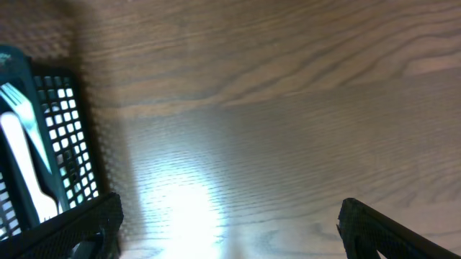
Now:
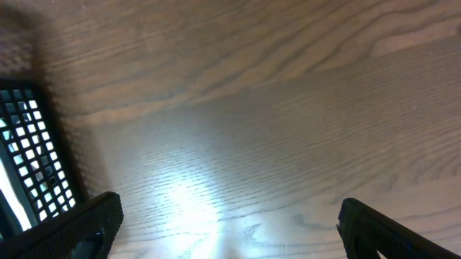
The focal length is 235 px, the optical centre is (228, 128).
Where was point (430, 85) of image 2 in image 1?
[457, 108]
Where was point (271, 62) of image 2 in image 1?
[308, 72]
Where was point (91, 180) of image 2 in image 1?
[114, 174]
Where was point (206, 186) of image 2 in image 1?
[229, 189]
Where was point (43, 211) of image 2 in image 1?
[73, 202]
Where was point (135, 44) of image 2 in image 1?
[176, 42]
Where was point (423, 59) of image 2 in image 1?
[453, 82]
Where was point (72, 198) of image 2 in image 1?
[96, 191]
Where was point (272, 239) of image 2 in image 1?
[288, 246]
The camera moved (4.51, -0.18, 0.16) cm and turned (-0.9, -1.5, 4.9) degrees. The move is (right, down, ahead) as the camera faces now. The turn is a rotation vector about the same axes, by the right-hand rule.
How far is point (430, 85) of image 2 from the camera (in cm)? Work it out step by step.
Same point in image 1: (457, 108)
Lens distortion: small
With the camera's turn undone = (457, 108) rotated by (0.9, 1.5, -4.9) degrees = (467, 83)
Disparity in x = 467 - 430 = 37 px
Pixels from centre = 467 - 228 = 239 px
Depth = (focal length · move right - pixels from centre · move ahead) / disparity = (235 · 4.51 - 239 · 0.16) / 37 = (1059.85 - 38.24) / 37 = 1021.61 / 37 = 27.6 cm
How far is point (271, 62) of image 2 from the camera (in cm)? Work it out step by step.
Same point in image 1: (308, 72)
Lens distortion: small
With the camera's turn undone = (308, 72) rotated by (0.9, 1.5, -4.9) degrees = (310, 61)
Disparity in x = 310 - 271 = 39 px
Pixels from centre = 310 - 228 = 82 px
Depth = (focal length · move right - pixels from centre · move ahead) / disparity = (235 · 4.51 - 82 · 0.16) / 39 = (1059.85 - 13.12) / 39 = 1046.73 / 39 = 26.8 cm
